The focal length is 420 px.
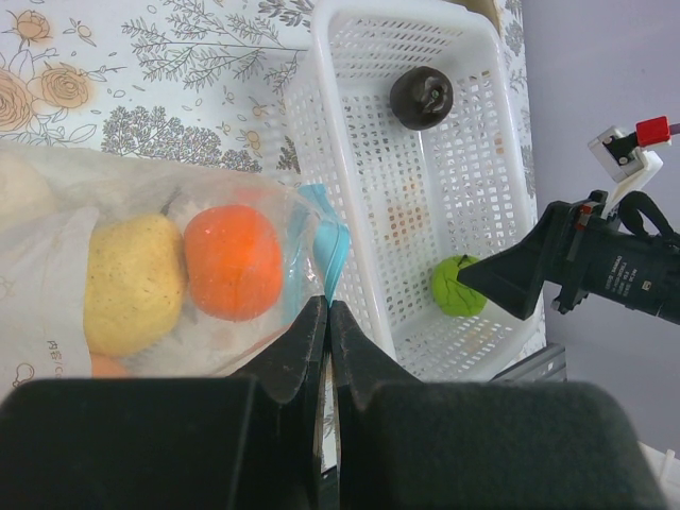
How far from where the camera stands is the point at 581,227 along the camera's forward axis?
0.322 metres

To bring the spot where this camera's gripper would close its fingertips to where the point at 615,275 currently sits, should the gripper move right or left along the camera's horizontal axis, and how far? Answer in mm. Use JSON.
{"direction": "right", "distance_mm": 223}

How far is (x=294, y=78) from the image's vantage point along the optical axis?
0.352 metres

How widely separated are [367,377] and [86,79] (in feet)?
1.003

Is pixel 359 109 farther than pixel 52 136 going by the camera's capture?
Yes

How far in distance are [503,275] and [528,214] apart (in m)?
0.139

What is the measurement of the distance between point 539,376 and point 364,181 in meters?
0.509

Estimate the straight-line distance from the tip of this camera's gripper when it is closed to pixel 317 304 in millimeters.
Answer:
15

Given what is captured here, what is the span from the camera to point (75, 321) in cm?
21.8

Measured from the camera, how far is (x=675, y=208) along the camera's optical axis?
618mm

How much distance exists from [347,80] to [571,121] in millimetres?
492

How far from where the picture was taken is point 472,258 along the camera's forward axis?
47.9 centimetres

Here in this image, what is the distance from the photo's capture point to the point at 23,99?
0.856ft

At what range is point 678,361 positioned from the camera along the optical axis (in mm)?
642

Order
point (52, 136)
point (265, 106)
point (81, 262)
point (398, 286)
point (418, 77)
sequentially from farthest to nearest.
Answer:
1. point (398, 286)
2. point (418, 77)
3. point (265, 106)
4. point (52, 136)
5. point (81, 262)

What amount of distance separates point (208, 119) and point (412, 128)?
222 mm

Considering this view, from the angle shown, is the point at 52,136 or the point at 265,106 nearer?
the point at 52,136

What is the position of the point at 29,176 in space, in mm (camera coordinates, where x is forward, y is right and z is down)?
(253, -186, -51)

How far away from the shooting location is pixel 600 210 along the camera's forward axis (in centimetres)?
32.5

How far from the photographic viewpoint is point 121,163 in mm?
295

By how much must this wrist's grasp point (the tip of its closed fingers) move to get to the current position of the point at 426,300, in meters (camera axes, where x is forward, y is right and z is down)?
(0.356, 0.116, 0.032)

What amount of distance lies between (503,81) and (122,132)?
37.6 cm

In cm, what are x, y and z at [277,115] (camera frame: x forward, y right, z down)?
(38.2, -4.9, -13.2)

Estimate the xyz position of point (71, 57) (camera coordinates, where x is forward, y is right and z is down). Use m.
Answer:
(0.278, -0.175, -0.136)

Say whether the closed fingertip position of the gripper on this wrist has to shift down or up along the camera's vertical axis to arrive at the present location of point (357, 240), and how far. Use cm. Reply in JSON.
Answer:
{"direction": "up", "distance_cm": 3.1}

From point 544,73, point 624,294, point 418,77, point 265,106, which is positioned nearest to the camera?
point 624,294

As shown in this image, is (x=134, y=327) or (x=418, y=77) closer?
(x=134, y=327)
